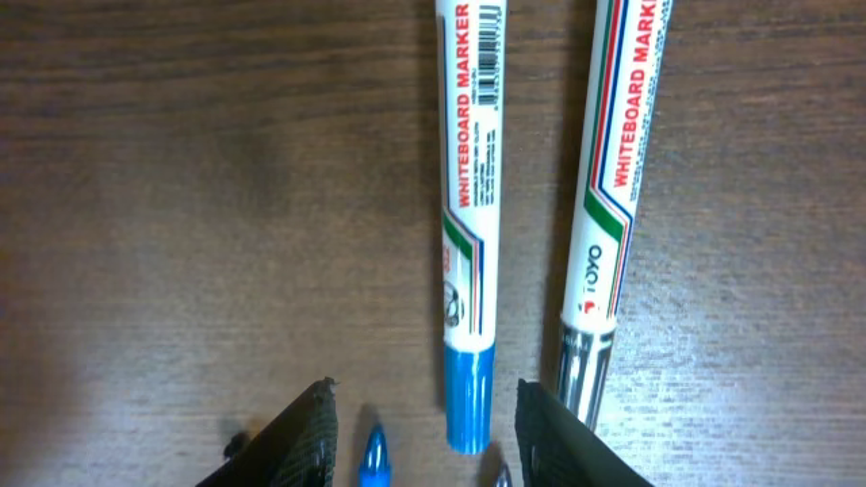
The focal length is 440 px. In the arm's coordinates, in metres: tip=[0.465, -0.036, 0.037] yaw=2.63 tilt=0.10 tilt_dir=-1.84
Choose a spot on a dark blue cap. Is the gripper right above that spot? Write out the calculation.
Dark blue cap: at (467, 365)
Spot straight below the gripper: (433, 307)
Error right in the picture ≈ 0.010 m
Error up in the picture ≈ -0.010 m
Picture right, in the arm's axes = (cos(yaw), sin(yaw)) = (cos(2.63), sin(2.63)) = (-0.872, 0.490)
Picture up, in the arm's axes = (-sin(yaw), cos(yaw)) = (-0.490, -0.872)
Move = error right × picture right + error up × picture up = 0.010 × (-0.872, 0.490) + (-0.010) × (-0.490, -0.872) = (-0.004, 0.014) m
New position = tip + move = (0.465, -0.036) + (-0.004, 0.014) = (0.461, -0.022) m
Length of the move = √((-0.004)² + 0.014²) = 0.015 m
Lined up (within 0.02 m)? 0.015 < 0.02, so yes
